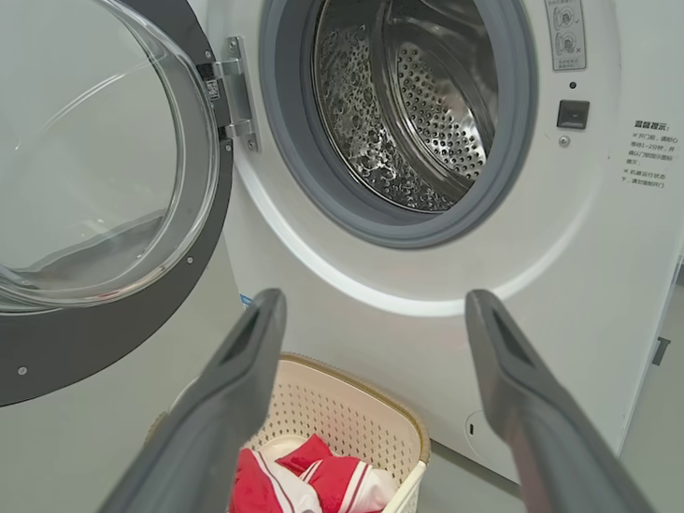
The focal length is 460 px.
Q: Once the photo is flipped left to right, which side of the frame holds the printed notice, left or right?
A: Left.
Q: Would the printed notice be on the right or left hand side of a person looking over the camera's shoulder?
A: Right.
